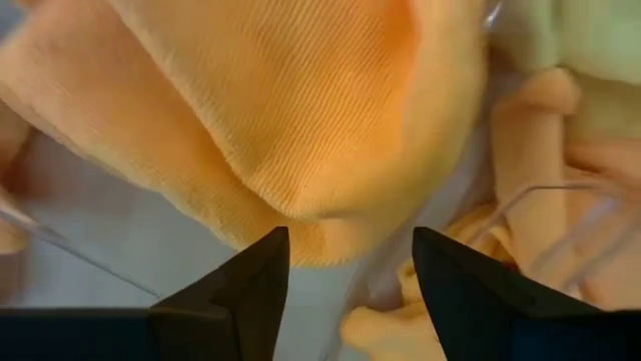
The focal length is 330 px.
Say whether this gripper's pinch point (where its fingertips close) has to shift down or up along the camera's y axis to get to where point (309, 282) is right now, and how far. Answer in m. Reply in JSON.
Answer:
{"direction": "down", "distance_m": 0.048}

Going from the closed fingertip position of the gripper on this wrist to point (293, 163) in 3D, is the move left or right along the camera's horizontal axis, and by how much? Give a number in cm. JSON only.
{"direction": "left", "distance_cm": 2.1}

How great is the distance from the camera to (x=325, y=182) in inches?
4.90

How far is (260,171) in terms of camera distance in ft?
0.406

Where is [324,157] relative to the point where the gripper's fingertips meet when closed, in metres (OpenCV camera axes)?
(-0.010, -0.029, 0.015)

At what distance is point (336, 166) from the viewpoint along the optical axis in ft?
0.407

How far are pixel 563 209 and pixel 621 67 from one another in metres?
0.076

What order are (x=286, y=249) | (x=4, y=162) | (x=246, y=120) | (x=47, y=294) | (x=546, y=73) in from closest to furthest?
(x=286, y=249)
(x=246, y=120)
(x=546, y=73)
(x=4, y=162)
(x=47, y=294)

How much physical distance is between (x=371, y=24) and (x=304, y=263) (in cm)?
10.5

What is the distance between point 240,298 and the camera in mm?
61

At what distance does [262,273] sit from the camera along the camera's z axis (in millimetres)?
73

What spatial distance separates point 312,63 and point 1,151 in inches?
6.66

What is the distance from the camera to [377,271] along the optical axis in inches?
8.69

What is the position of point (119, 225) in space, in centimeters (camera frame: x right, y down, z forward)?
(-12.2, 2.5, 19.3)

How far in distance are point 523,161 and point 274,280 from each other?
144 mm

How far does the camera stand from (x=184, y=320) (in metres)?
0.041

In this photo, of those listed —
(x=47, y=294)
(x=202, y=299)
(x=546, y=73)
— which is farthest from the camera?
(x=47, y=294)

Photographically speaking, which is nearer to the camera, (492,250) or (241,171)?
(241,171)

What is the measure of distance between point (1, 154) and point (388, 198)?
0.194 meters

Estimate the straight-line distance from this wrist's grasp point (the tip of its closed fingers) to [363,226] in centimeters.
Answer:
3.7

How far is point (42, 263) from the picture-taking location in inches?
7.78

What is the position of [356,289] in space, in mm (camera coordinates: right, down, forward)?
(23, 73, 225)

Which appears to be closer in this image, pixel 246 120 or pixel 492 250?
pixel 246 120

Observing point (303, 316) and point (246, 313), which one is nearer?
point (246, 313)

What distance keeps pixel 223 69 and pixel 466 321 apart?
4.02 inches

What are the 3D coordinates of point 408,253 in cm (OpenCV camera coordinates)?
(5.7, 4.6, 21.8)

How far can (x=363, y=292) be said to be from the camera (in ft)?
0.744
